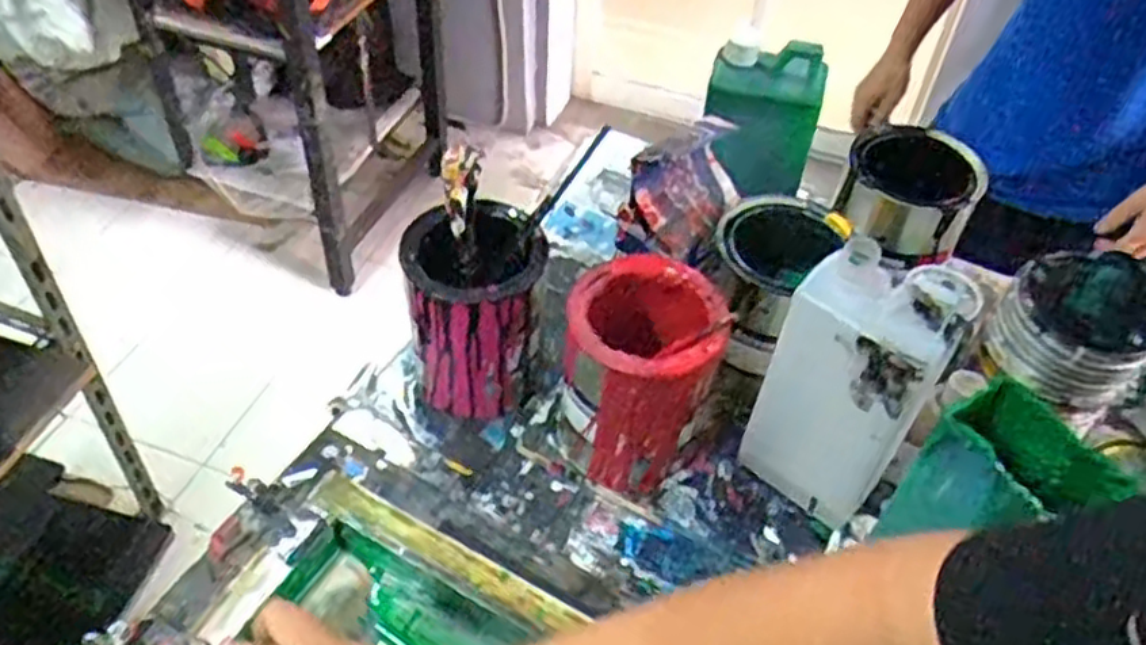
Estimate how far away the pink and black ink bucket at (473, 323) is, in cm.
67.6
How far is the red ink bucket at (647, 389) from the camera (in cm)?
65.3
